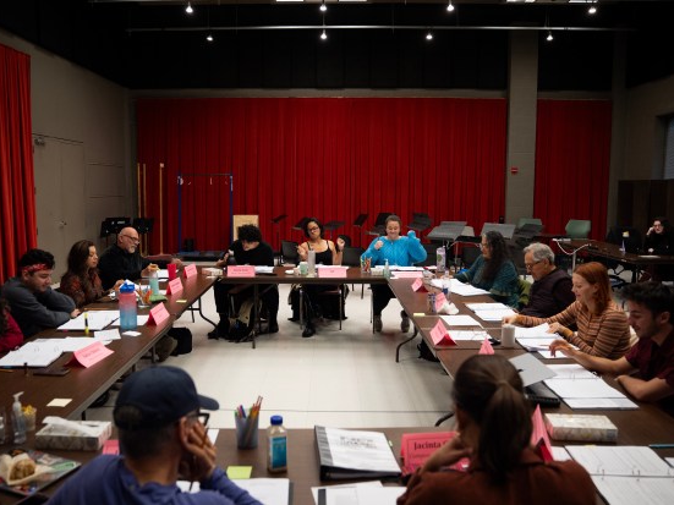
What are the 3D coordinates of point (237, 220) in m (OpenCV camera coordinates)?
(-1.80, -0.58, 10.90)

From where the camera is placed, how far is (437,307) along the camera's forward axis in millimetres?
4093

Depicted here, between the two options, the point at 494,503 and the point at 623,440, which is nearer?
the point at 494,503

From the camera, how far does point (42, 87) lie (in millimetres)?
8300

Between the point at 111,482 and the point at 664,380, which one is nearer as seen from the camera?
the point at 111,482

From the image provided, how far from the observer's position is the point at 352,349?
5582 millimetres

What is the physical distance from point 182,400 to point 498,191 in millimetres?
11341

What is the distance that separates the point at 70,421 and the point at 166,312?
6.19ft

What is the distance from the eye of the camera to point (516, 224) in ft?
38.2

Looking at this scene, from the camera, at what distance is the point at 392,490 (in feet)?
5.72

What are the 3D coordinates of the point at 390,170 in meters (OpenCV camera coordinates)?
(1.05, -1.61, 11.81)

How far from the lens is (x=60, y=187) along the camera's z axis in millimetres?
8824

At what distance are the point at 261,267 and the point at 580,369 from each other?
12.4 feet

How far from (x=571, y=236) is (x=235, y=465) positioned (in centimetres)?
989

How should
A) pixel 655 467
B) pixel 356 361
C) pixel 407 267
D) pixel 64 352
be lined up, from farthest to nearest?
pixel 407 267 → pixel 356 361 → pixel 64 352 → pixel 655 467

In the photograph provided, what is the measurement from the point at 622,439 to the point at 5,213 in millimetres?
7160

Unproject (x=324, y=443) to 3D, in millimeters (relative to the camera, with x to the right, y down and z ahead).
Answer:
(-41, 635, 2002)

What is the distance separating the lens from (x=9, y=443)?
1950mm

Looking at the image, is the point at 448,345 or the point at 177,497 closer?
the point at 177,497

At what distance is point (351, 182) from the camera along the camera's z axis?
11821mm

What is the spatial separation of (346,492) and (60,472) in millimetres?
847

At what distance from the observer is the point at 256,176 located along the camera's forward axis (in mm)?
11751

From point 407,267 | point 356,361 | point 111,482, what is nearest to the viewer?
point 111,482
